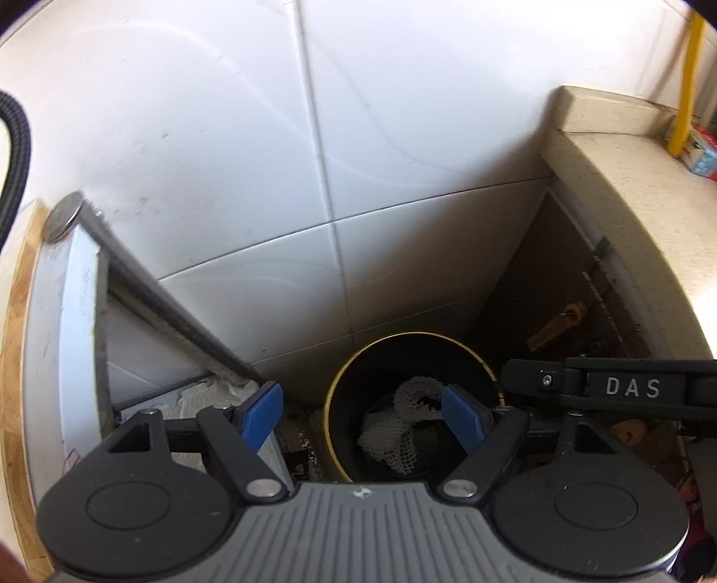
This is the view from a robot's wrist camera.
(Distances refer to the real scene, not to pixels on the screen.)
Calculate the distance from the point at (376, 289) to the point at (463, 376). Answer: 183mm
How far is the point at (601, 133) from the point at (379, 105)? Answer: 221mm
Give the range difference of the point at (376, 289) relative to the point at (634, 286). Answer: 188mm
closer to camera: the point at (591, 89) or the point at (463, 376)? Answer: The point at (591, 89)
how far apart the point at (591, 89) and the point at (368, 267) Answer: 291mm
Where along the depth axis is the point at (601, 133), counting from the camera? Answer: 220mm
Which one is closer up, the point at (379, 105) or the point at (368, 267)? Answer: The point at (379, 105)
